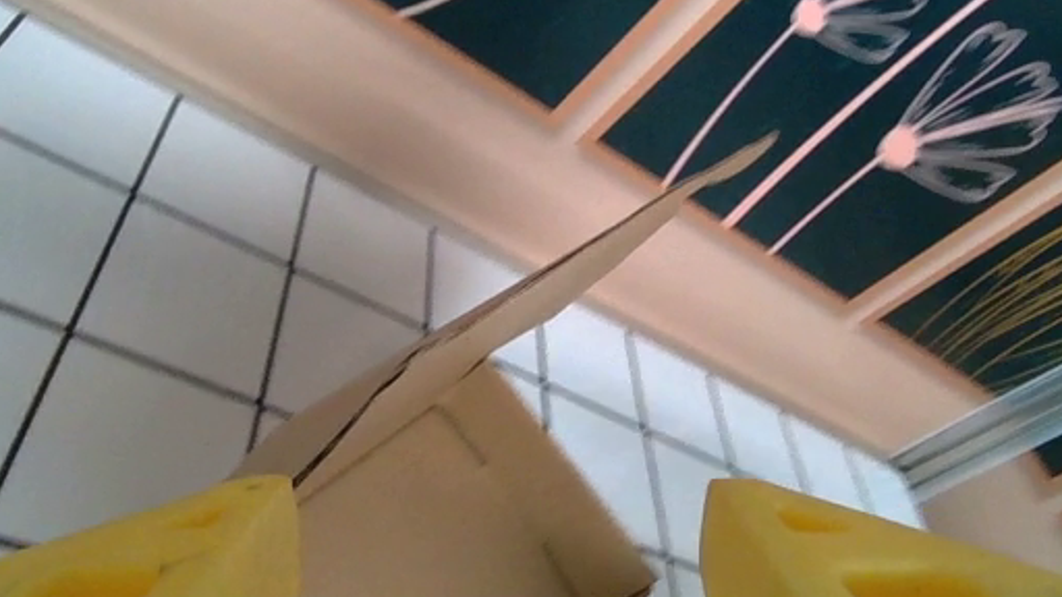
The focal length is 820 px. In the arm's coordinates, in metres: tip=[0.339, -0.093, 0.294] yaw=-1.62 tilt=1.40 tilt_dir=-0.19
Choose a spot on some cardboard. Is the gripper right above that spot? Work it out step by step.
Cardboard: at (476, 585)
Going straight down, the gripper lands: below the picture
Offset right in the picture ≈ 0.205 m
Offset up in the picture ≈ 0.166 m
Picture right, in the arm's axes = (cos(yaw), sin(yaw)) = (cos(-1.62), sin(-1.62)) = (-0.049, -0.999)
Picture up, in the arm's axes = (-sin(yaw), cos(yaw)) = (0.999, -0.049)
Move = offset right * picture right + offset up * picture up = 0.205 * (-0.049, -0.999) + 0.166 * (0.999, -0.049) = (0.156, -0.213) m
Goal = tip + move = (0.339, -0.093) + (0.156, -0.213) = (0.495, -0.306) m
Distance to move = sqrt(0.156^2 + (-0.213)^2) = 0.264 m
Lined up (within 0.02 m)? 0.264 >= 0.02, so no
